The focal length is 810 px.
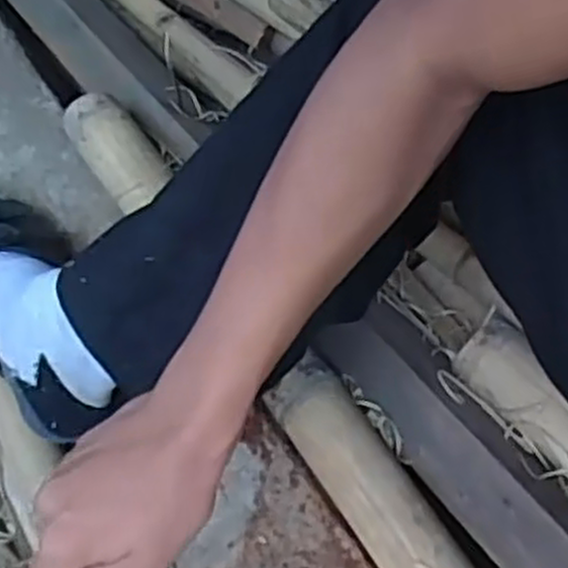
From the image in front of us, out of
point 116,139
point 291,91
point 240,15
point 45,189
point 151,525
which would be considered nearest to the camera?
point 151,525

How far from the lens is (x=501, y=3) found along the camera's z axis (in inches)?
11.78

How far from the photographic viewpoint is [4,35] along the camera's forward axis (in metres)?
0.810

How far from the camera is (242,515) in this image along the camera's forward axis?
0.599 meters

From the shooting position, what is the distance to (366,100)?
349mm

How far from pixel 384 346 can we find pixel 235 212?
15.7cm

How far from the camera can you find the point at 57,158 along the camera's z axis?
29.56 inches

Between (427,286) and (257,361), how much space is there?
32.7 cm

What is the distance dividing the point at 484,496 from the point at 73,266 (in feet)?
1.048

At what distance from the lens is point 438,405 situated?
560 millimetres

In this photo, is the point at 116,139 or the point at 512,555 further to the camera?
the point at 116,139

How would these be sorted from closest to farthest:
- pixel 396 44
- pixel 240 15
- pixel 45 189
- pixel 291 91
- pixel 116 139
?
1. pixel 396 44
2. pixel 291 91
3. pixel 116 139
4. pixel 45 189
5. pixel 240 15

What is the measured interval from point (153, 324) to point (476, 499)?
24.2 centimetres

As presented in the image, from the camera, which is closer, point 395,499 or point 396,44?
point 396,44

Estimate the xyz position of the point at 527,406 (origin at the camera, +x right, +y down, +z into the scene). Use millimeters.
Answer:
(174, 87, 577)

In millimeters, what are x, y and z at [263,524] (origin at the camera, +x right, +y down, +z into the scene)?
(-12, 165, 590)

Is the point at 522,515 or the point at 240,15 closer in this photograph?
the point at 522,515

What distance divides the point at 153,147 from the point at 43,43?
0.652 ft

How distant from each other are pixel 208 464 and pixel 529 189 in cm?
22.4

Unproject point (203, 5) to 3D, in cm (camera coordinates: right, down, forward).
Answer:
(-8.7, -30.6, 87.0)

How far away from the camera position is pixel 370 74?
34.6 centimetres

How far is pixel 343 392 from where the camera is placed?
1.871 ft

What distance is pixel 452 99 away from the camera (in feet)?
1.179
